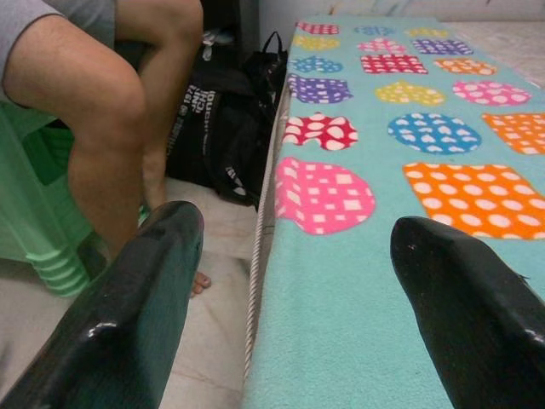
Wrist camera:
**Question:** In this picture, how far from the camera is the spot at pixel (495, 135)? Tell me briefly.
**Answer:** About 50.9 cm from the camera.

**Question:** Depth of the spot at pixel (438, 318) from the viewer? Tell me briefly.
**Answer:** Looks like 7.7 cm.

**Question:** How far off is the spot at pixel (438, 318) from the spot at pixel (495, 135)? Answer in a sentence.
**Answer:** It comes to 53.2 cm.

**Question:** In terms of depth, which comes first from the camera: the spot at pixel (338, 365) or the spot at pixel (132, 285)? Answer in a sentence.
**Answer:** That would be the spot at pixel (132, 285).

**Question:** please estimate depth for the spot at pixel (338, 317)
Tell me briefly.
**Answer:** Estimated at 25.8 cm.

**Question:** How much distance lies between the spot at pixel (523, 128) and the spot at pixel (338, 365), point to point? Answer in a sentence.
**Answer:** It's about 49.5 cm.

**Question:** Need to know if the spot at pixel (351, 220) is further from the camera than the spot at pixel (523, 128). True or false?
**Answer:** False.

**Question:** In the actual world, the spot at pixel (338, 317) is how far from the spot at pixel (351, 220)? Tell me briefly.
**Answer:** Straight line: 11.8 cm.

